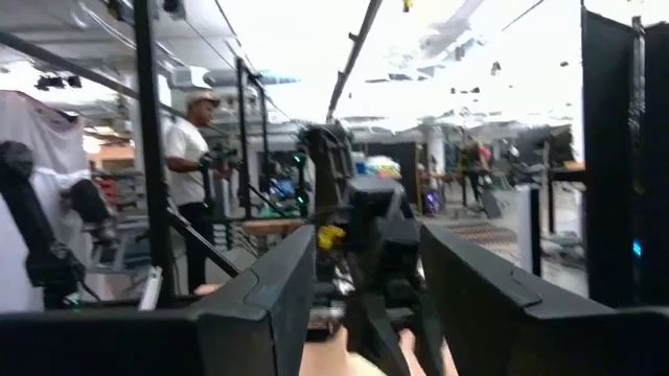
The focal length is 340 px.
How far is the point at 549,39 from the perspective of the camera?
13.806ft

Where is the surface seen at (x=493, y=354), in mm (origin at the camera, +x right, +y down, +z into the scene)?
(31, 33, 67)

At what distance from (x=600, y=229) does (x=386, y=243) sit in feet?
6.49

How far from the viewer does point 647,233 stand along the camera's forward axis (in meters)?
1.70

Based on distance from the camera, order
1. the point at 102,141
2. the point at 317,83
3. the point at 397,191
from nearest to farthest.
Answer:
1. the point at 397,191
2. the point at 102,141
3. the point at 317,83

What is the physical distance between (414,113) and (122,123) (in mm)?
4181

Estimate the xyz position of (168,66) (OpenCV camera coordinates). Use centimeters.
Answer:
(-206.5, -151.3, 415.5)

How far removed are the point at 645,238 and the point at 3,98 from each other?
4831 mm

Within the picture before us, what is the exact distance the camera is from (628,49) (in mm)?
1614

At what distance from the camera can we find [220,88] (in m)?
4.74

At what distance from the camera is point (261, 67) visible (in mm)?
5067

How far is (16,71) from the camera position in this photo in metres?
3.30

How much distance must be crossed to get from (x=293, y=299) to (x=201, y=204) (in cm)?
277.1

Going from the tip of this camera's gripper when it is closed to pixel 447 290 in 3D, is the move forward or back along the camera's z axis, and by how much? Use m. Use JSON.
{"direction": "back", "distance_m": 0.023}

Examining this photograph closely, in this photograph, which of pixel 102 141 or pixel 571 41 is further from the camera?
pixel 102 141

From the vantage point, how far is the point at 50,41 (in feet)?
13.12

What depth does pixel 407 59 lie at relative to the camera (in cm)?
493.7

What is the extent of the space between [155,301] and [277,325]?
84.0 cm

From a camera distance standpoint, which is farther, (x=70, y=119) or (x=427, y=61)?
(x=427, y=61)

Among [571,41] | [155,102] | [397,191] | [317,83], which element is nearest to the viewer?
[397,191]

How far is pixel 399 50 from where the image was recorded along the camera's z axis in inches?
186.93

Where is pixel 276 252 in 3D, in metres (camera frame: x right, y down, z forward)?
(-0.015, 0.016, 0.083)

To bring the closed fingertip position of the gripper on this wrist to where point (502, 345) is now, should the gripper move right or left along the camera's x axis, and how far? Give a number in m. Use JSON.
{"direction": "right", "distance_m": 0.021}

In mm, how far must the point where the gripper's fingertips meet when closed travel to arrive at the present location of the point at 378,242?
227

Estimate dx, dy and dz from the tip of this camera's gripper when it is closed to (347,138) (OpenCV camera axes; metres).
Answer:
(0.009, -0.102, 0.457)

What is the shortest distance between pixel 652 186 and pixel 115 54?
5275mm
